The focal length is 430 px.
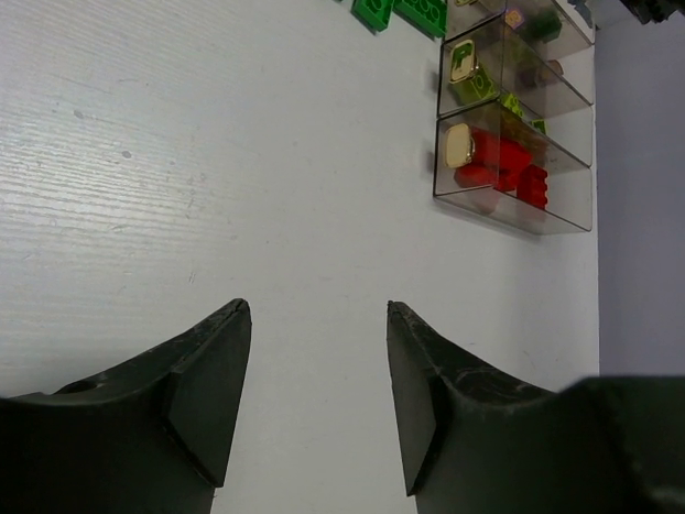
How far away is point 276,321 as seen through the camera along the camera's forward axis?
295 millimetres

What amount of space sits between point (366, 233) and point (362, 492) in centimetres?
20.7

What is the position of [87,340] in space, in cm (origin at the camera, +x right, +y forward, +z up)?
(-13.3, 22.0, -4.3)

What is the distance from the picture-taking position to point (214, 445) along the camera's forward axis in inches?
4.19

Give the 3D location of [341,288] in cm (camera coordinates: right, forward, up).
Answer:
(-0.1, 33.4, -2.5)

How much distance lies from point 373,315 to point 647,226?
0.569 m

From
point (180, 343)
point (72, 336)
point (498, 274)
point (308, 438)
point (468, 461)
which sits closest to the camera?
point (468, 461)

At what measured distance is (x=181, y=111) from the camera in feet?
0.846

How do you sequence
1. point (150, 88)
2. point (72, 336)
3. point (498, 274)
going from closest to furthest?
point (72, 336) < point (150, 88) < point (498, 274)

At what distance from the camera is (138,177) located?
0.788 ft

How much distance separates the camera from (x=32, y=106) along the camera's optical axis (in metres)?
0.209

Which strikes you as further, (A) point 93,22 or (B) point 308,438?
(B) point 308,438

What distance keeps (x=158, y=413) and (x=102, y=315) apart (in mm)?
180

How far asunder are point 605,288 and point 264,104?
0.662 metres

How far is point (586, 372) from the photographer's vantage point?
634mm

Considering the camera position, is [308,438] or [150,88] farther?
[308,438]

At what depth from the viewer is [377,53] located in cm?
37.3

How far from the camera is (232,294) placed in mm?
275

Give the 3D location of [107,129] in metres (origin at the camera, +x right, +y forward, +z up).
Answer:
(-0.128, 0.231, 0.069)

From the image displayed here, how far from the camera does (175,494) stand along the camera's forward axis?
8.1cm

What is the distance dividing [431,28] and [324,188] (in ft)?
0.679

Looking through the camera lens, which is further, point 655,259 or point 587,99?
point 655,259

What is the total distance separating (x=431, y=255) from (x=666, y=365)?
1.624 feet
